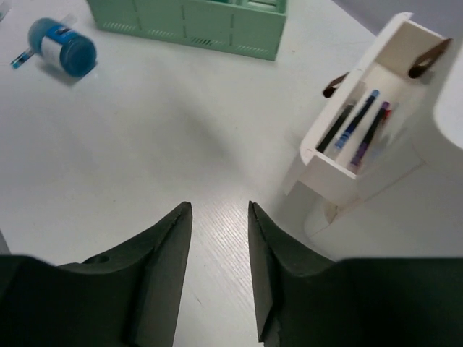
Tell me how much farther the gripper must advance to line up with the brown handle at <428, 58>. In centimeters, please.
Around 15.8 cm to go.
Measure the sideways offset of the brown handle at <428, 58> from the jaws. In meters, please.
Roughly 0.179 m right for the brown handle at <428, 58>.
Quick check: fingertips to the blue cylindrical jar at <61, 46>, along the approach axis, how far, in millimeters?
320 mm.
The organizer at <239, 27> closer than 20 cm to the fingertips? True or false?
false
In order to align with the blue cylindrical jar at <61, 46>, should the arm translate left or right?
Confirmed: left.
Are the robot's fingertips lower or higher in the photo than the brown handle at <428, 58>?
In the photo, the robot's fingertips appear lower than the brown handle at <428, 58>.
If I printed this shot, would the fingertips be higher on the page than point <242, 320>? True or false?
True.
